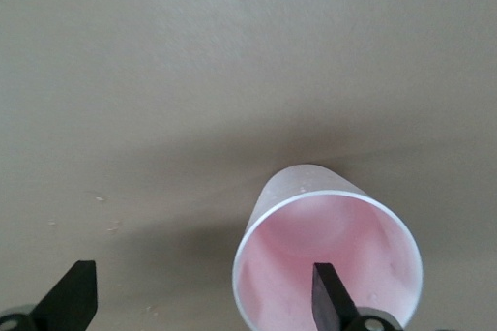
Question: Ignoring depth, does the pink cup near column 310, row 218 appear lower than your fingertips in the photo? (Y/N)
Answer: N.

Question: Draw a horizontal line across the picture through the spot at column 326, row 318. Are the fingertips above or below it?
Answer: Above.

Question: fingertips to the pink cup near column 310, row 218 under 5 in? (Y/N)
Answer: Y.

